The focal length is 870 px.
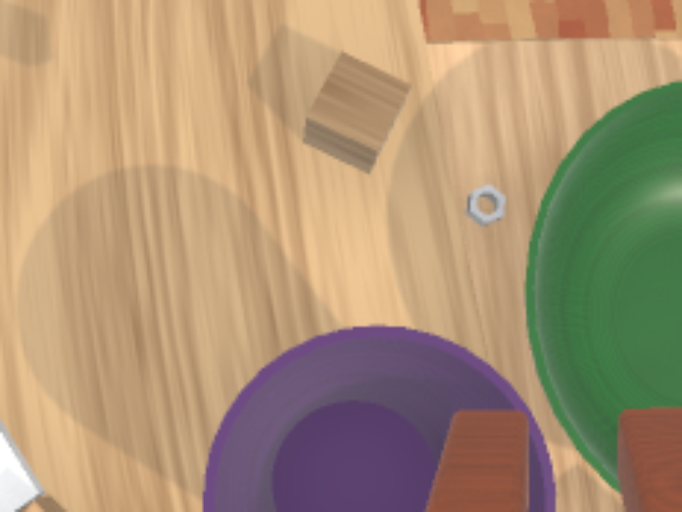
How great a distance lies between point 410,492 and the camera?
0.295 m

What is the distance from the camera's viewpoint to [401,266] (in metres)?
0.314

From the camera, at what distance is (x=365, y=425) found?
0.299 m

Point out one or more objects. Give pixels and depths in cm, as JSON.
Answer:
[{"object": "cup", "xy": [348, 463], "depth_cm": 29.5}, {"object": "nut", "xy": [495, 198], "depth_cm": 31.7}, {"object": "block", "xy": [354, 113], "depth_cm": 29.5}]

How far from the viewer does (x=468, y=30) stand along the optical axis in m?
1.274

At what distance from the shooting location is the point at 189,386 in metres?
0.301

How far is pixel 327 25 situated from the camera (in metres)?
0.331
